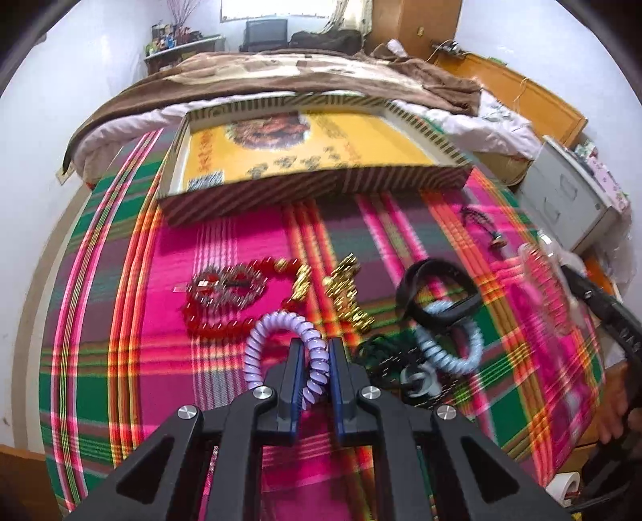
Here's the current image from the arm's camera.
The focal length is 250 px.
Compare the depth of the surface at x=127, y=381 and the surface at x=249, y=114. Which is farther? Use a full sentence. Between the surface at x=249, y=114 and the surface at x=127, y=381, the one that lies farther from the camera is the surface at x=249, y=114.
need distance the surface at x=244, y=341 to the surface at x=147, y=354
In centimeters, please. Use a full sentence. The 3D distance between the surface at x=244, y=341 and the surface at x=147, y=354 comes to 6.8 cm.
What's the as-the-crow-flies distance from the surface at x=415, y=174 to the surface at x=127, y=381 in centimeters? Use a full sentence. The distance separating the surface at x=415, y=174 and the surface at x=127, y=381 is roughly 29.3 cm.
Which sits closer to the camera, the surface at x=147, y=354 or the surface at x=415, y=174, in this frame? Use a full sentence. In this photo, of the surface at x=147, y=354 and the surface at x=415, y=174, the one closer to the camera is the surface at x=147, y=354.
Tell me the distance between the camera and the surface at x=283, y=353. In centimeters, please. Use a full sentence. The surface at x=283, y=353 appears at a camera distance of 13.6 cm.
what depth is the surface at x=244, y=341 at
In centimeters, please. Use a full sentence. Seen from the camera, the surface at x=244, y=341 lies at a depth of 13.9 cm.
Tell me the distance from the viewpoint to the surface at x=112, y=261. In centimeters, please. Use a full sentence. The z-distance from the camera to the surface at x=112, y=261 is 15.9 cm.
